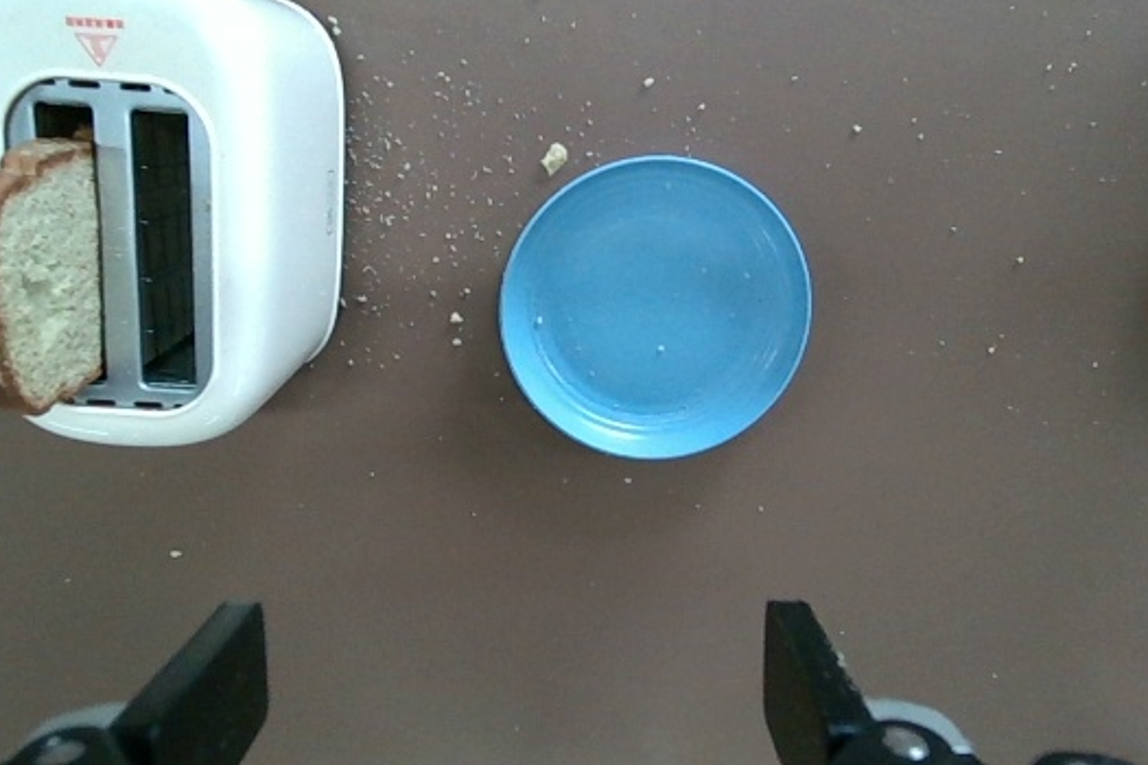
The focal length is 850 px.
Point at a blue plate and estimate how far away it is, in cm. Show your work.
Position in the image: (659, 309)
Edge pixels: (499, 308), (812, 308)
Size in the image = 812 − 499 = 313 px
Actual size ≈ 19.9 cm
Distance = focal length × actual size / size in the image = 850 × 19.9 / 313 = 54.0 cm
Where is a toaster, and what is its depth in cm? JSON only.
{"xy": [256, 184], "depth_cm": 37.9}
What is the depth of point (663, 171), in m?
0.522
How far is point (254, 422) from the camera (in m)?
0.567
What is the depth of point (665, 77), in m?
0.526
